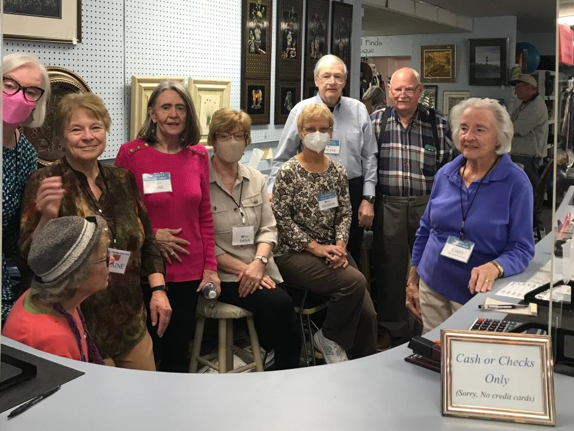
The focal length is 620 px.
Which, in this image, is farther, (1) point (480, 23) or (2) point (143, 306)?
(1) point (480, 23)

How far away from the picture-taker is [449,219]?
8.83 feet

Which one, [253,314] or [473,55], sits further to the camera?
[473,55]

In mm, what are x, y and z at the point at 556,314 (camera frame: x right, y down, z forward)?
(772, 283, 1778)

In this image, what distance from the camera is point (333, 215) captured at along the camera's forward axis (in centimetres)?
366

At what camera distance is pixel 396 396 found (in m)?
1.60

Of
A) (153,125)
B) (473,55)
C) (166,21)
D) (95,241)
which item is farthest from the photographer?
(473,55)

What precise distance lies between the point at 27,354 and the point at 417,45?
11251 millimetres

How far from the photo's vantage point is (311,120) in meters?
3.71

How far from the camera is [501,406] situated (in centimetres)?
148

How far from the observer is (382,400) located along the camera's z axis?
157 cm

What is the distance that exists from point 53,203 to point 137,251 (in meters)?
0.40

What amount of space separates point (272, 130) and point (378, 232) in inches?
49.4

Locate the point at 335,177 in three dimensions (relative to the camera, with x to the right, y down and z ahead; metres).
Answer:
(0.29, -0.22, 3.67)

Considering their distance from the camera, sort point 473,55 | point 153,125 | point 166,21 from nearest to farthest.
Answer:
point 153,125, point 166,21, point 473,55

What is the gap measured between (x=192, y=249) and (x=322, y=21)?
3101 millimetres

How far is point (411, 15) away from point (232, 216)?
6.92 metres

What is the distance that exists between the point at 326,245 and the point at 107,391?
84.0 inches

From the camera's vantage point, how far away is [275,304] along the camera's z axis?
312 centimetres

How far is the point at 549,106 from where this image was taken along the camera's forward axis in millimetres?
12297

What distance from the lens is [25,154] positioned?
248 centimetres

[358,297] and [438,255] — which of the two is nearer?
[438,255]

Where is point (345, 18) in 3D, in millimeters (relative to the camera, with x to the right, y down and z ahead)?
(550, -1832, 5794)
